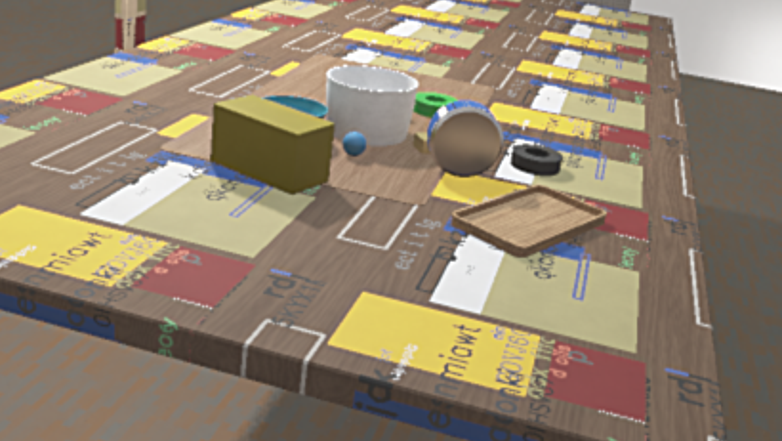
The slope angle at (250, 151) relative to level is 90 degrees.
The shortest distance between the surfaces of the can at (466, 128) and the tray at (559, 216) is 5.1cm.
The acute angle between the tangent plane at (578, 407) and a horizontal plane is 0 degrees.
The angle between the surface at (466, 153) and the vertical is 0 degrees.
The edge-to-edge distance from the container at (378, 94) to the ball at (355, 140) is 2.7cm.
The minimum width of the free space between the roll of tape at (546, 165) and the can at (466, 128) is 4.2cm.
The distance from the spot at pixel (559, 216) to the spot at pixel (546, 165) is 12.8cm.
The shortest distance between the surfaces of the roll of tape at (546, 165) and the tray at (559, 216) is 6.1cm.
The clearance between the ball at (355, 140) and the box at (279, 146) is 7.4cm.
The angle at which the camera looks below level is 24 degrees.
